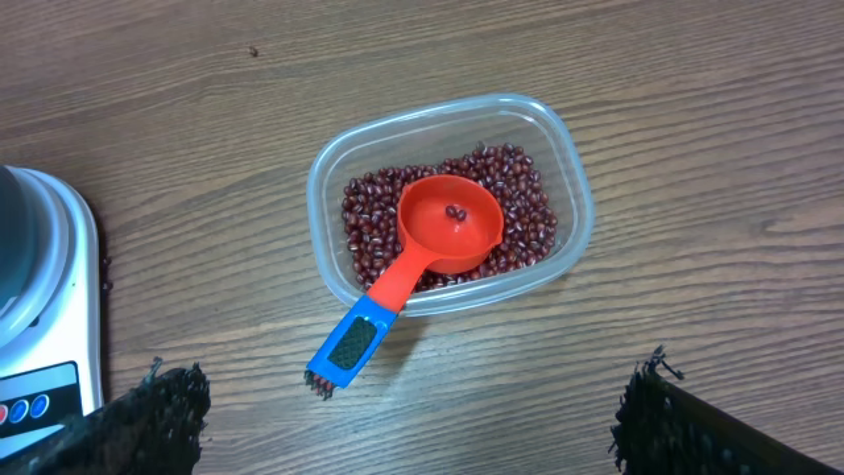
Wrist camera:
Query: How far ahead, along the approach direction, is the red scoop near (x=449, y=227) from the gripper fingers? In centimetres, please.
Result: 18.7
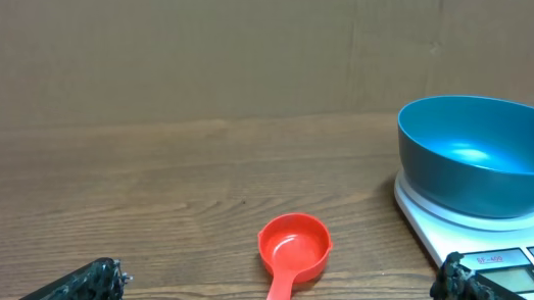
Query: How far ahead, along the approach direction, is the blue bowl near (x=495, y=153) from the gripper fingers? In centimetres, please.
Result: 27.7
